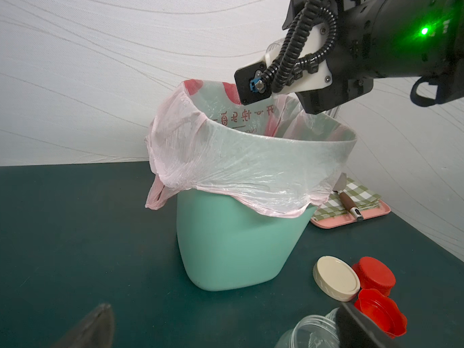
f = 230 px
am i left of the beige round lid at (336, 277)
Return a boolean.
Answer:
True
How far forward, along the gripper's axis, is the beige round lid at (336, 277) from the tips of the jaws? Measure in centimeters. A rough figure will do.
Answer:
24 centimeters
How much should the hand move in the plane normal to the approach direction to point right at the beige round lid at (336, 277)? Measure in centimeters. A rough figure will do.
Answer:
21 centimeters right and 23 centimeters down
